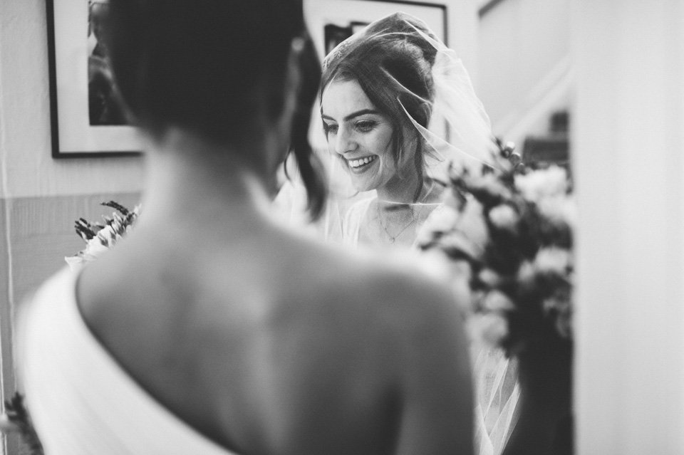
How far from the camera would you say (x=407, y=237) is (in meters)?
1.66

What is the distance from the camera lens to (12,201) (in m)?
1.86

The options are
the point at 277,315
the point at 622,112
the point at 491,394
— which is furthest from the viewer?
the point at 491,394

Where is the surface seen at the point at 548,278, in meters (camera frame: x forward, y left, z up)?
(0.70, -0.21, -0.05)

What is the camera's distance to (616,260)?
2.88ft

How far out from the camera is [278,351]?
1.66ft

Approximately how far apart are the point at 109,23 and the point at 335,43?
1797 millimetres

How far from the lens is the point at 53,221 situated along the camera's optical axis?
1.92 meters

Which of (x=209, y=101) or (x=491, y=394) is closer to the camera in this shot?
(x=209, y=101)

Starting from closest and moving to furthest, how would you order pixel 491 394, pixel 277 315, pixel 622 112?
pixel 277 315 → pixel 622 112 → pixel 491 394

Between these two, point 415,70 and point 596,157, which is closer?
point 596,157

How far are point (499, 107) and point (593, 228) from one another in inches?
66.9

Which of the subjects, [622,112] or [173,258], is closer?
[173,258]

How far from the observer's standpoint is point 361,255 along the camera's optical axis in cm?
52

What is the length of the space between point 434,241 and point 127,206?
1478mm

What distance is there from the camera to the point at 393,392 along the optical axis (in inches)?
19.8

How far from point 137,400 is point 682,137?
2.25ft

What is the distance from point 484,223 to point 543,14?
6.15 feet

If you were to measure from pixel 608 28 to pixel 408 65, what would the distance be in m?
0.83

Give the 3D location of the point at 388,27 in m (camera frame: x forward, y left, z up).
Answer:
(1.68, -0.11, 0.49)

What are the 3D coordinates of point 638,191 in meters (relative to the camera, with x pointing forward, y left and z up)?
(0.86, -0.37, 0.04)

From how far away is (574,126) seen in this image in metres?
0.88

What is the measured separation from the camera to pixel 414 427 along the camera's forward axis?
504mm
